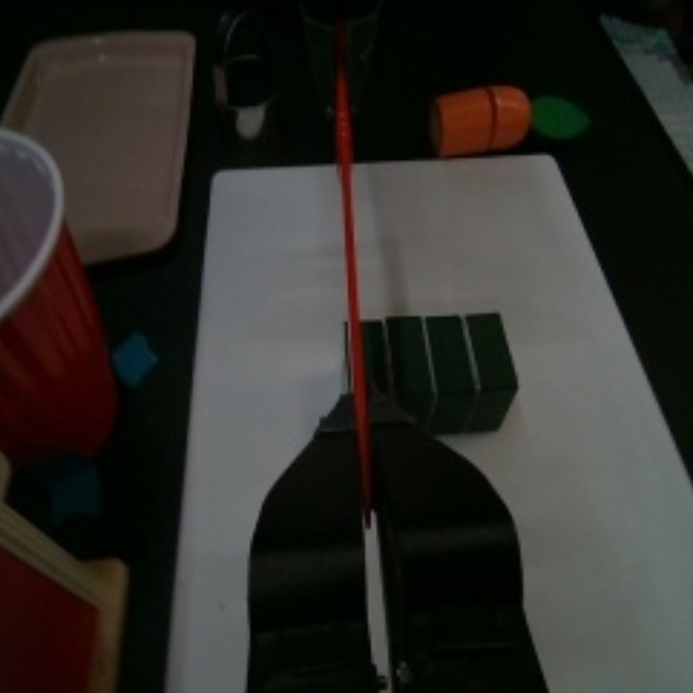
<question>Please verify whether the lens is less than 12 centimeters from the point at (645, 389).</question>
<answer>No.</answer>
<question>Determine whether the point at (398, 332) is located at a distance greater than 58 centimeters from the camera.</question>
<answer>No.</answer>
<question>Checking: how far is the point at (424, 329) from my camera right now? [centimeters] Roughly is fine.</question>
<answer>Roughly 23 centimeters from the viewpoint.</answer>
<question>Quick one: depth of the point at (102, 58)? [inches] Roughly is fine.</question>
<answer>It's roughly 17 inches from the lens.</answer>
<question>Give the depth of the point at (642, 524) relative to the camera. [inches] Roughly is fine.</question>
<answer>9 inches.</answer>
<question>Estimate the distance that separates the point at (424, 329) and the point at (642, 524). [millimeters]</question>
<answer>Estimated: 142 millimeters.</answer>
